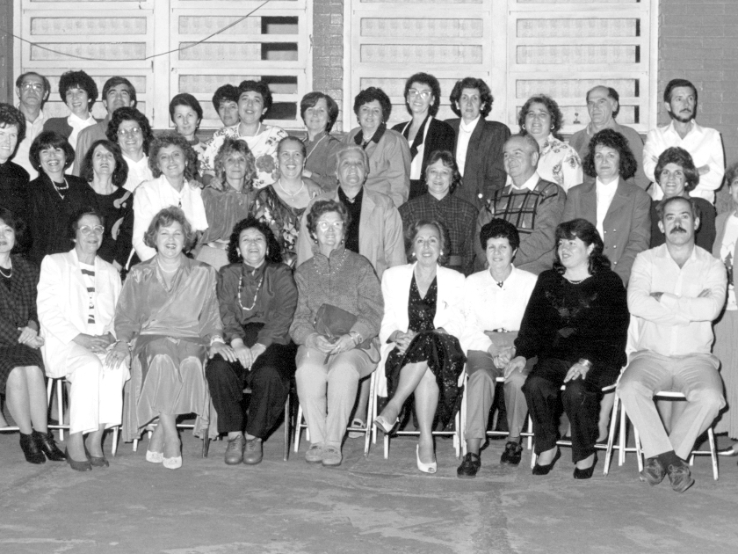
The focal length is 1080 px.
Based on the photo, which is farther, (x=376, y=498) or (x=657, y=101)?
(x=657, y=101)

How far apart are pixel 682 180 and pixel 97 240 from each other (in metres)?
3.46

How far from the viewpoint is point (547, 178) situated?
717 cm

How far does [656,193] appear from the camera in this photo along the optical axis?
23.1 ft

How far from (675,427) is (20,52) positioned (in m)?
6.14

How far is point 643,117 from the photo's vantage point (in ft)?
28.3

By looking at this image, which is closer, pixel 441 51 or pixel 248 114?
pixel 248 114

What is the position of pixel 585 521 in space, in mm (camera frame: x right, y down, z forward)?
(955, 1079, 4774)

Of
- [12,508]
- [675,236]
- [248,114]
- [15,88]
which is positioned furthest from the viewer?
[15,88]

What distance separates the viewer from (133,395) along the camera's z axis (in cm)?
590

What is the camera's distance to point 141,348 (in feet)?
19.6

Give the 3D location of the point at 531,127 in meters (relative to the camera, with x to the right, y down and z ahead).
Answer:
(1.10, -1.00, 7.28)

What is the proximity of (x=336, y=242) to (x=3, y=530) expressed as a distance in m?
2.57

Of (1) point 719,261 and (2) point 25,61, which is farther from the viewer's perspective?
(2) point 25,61

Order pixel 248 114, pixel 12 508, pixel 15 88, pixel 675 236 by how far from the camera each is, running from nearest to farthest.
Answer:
pixel 12 508 → pixel 675 236 → pixel 248 114 → pixel 15 88

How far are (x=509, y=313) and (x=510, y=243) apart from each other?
0.41 metres

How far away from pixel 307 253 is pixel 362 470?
4.82ft

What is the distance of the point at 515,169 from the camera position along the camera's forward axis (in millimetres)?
6629

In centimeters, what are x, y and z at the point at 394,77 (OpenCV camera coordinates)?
(20, -162, 878)

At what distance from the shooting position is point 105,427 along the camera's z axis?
232 inches

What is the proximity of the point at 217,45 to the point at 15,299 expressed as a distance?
11.8 ft

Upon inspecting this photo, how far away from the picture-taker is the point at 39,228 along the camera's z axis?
6585 millimetres

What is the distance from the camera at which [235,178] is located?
269 inches
